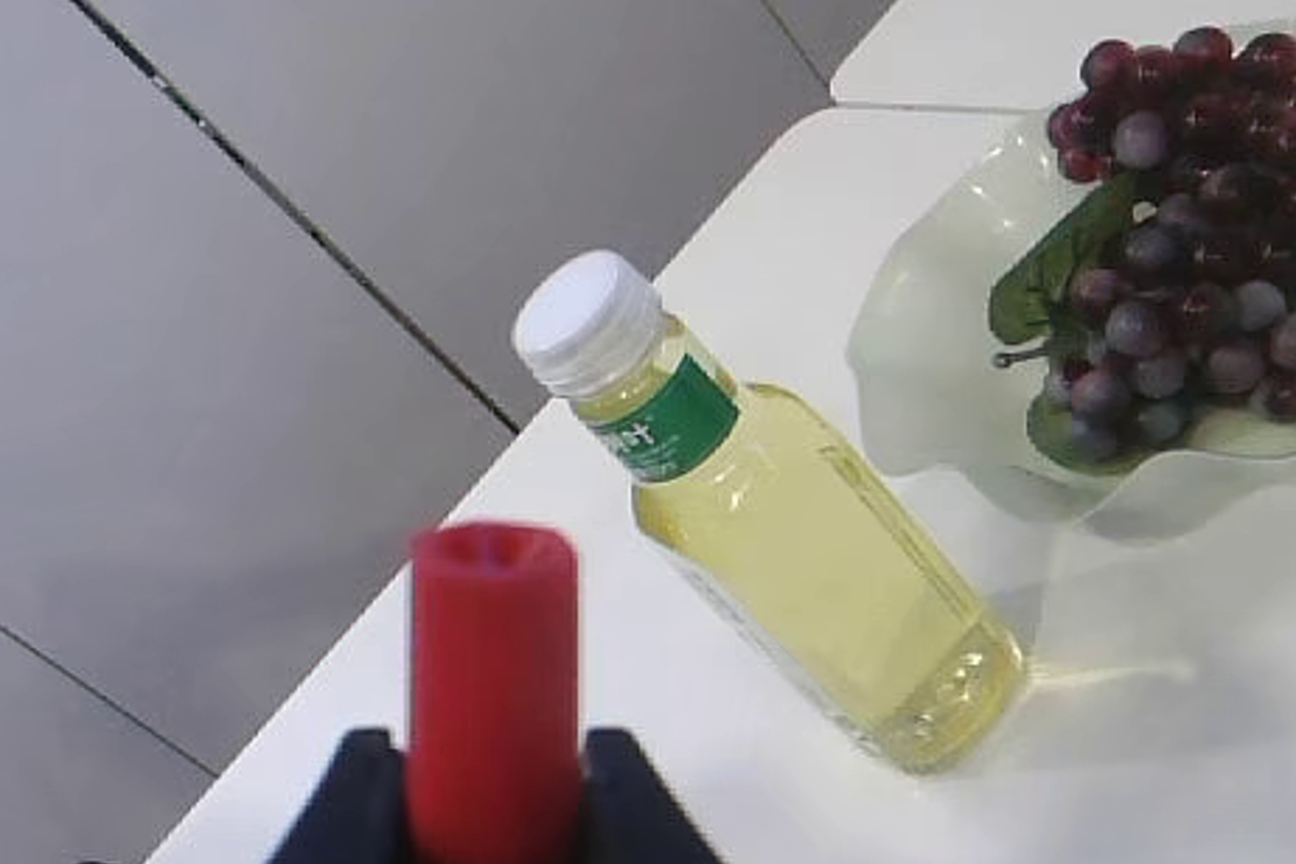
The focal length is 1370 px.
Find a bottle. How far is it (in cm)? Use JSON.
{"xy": [798, 520], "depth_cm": 40.8}
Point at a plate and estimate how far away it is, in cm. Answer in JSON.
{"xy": [938, 338], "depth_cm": 54.1}
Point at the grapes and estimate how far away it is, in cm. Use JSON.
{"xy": [1176, 197], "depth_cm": 46.7}
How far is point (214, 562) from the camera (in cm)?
115.8
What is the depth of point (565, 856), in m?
0.10
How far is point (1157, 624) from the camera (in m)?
0.44
